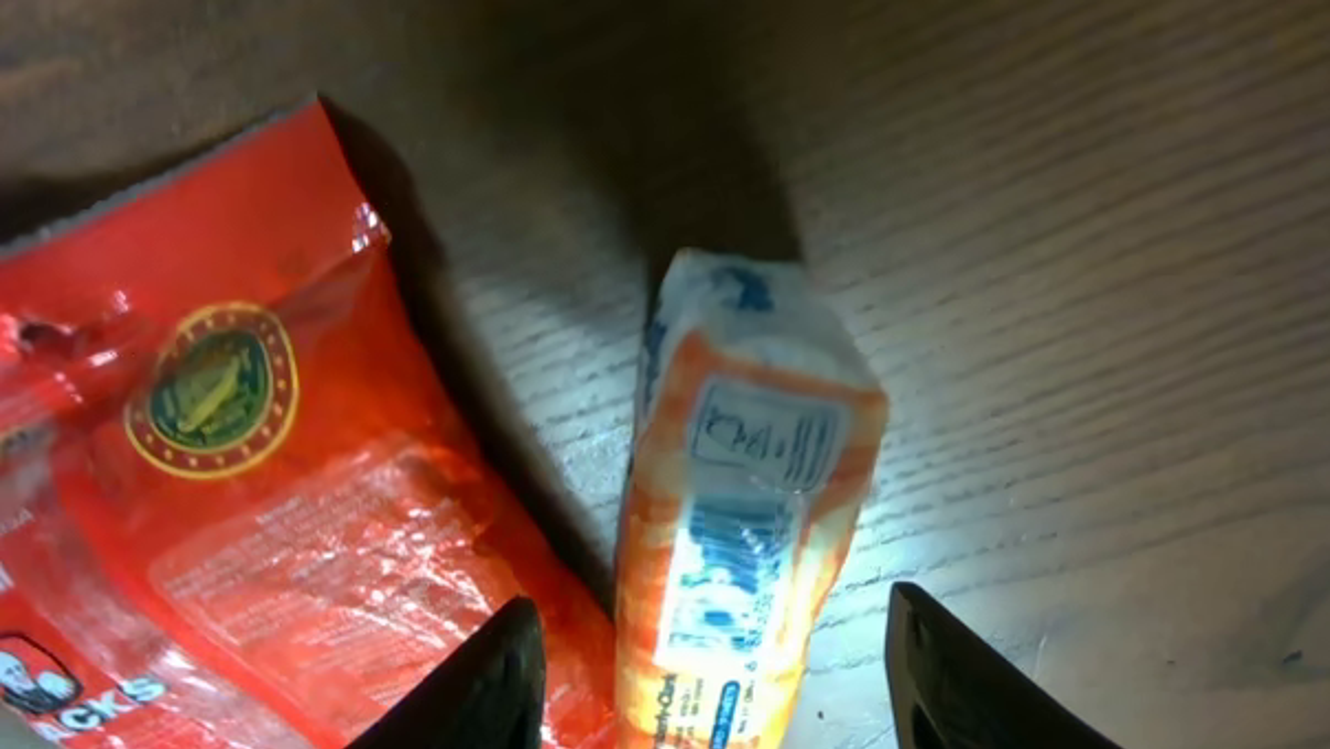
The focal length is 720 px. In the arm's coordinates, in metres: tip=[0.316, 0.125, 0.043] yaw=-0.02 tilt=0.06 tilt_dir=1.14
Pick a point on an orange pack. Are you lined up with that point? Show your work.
Orange pack: at (738, 507)
Where the gripper would land: (696, 642)
Error right in the image ≈ 0.006 m
Error up in the image ≈ 0.021 m
Image right, in the arm's axes = (cos(yaw), sin(yaw)) = (cos(-0.02), sin(-0.02)) = (1.000, -0.020)
Image up, in the arm's axes = (-sin(yaw), cos(yaw)) = (0.020, 1.000)
Move = error right × image right + error up × image up = 0.006 × (1.000, -0.020) + 0.021 × (0.020, 1.000) = (0.006, 0.021) m
Goal = tip + move = (0.316, 0.125) + (0.006, 0.021) = (0.322, 0.146) m
Length of the move = √(0.006² + 0.021²) = 0.022 m
Lined up (within 0.02 m)? 0.022 ≥ 0.02, so no
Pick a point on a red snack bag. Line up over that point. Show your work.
Red snack bag: at (221, 485)
Where the gripper would land: (696, 642)
Error right in the image ≈ -0.074 m
Error up in the image ≈ 0.013 m
Image right, in the arm's axes = (cos(yaw), sin(yaw)) = (cos(-0.02), sin(-0.02)) = (1.000, -0.020)
Image up, in the arm's axes = (-sin(yaw), cos(yaw)) = (0.020, 1.000)
Move = error right × image right + error up × image up = -0.074 × (1.000, -0.020) + 0.013 × (0.020, 1.000) = (-0.074, 0.014) m
Goal = tip + move = (0.316, 0.125) + (-0.074, 0.014) = (0.242, 0.139) m
Length of the move = √((-0.074)² + 0.014²) = 0.075 m
Lined up before the move (within 0.02 m)? 0.075 ≥ 0.02, so no
